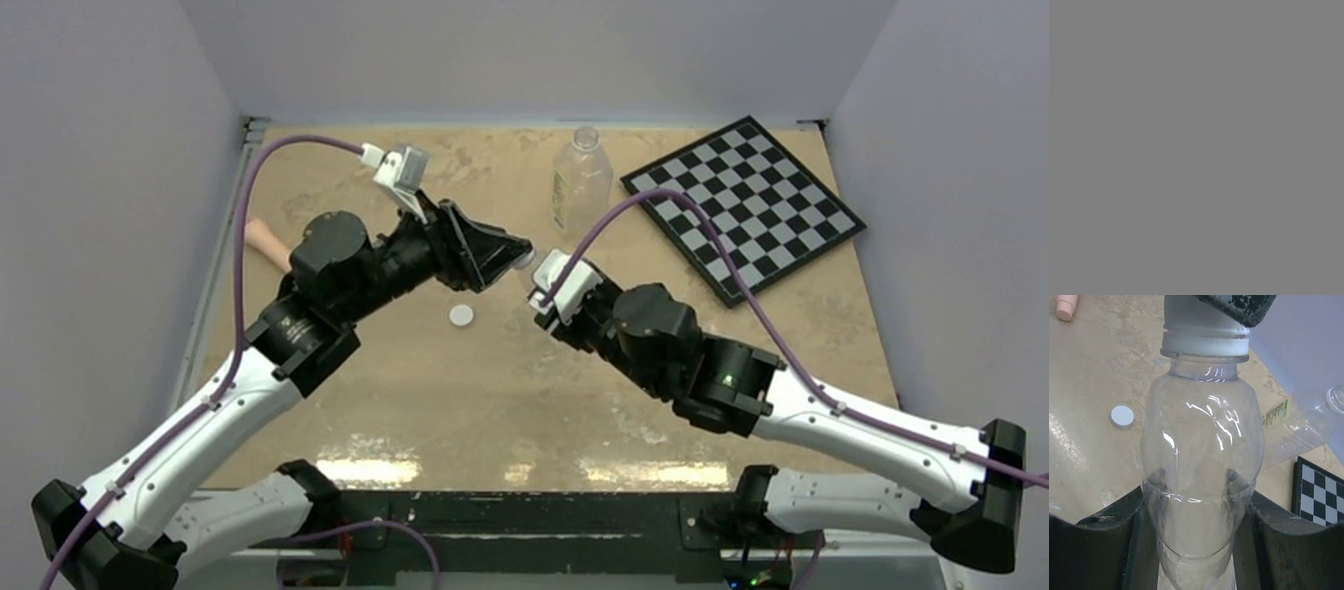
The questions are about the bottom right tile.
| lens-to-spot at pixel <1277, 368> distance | 65.6 cm. |
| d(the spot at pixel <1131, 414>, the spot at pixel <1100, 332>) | 18.8 cm. |
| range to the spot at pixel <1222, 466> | 9.5 cm. |
